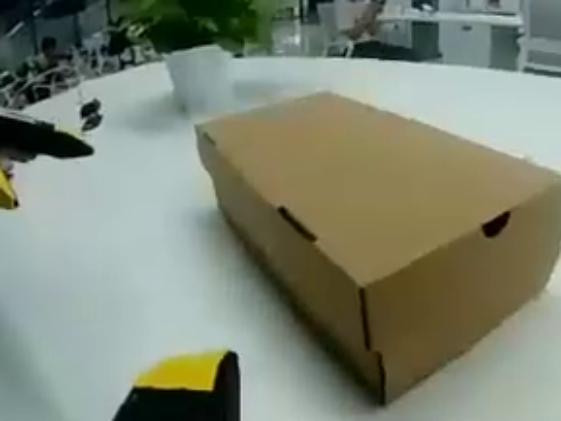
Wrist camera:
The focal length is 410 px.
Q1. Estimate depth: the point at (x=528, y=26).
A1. Approx. 75.0 inches

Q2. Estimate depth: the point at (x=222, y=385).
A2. Approx. 3.9 inches

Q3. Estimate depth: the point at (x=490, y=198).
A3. Approx. 7.5 inches

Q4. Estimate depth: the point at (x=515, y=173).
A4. Approx. 8.3 inches

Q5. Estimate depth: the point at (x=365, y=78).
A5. Approx. 34.8 inches

